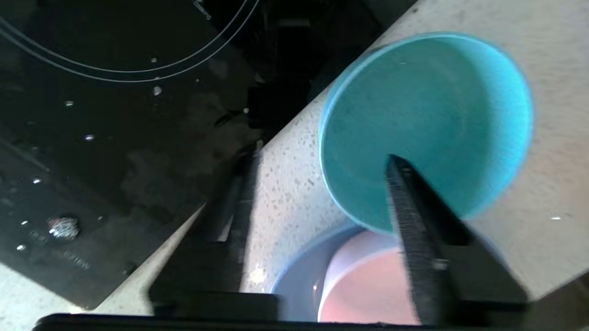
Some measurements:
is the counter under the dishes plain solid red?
no, it's pale and speckled
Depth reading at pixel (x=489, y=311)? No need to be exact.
approx. 7 centimetres
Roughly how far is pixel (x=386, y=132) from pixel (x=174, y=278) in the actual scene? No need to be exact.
approx. 17 centimetres
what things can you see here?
there's a teal bowl or cup, a pink one, a bluish-grey dish, a black stovetop, a speckled counter and the gripper's dark fingers.
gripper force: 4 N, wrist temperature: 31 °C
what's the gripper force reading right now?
the gripper force is reading 4 N.
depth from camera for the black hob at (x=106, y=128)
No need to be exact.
approx. 20 centimetres
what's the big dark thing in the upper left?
a black glass stovetop
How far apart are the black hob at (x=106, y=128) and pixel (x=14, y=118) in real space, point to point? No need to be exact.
approx. 6 centimetres
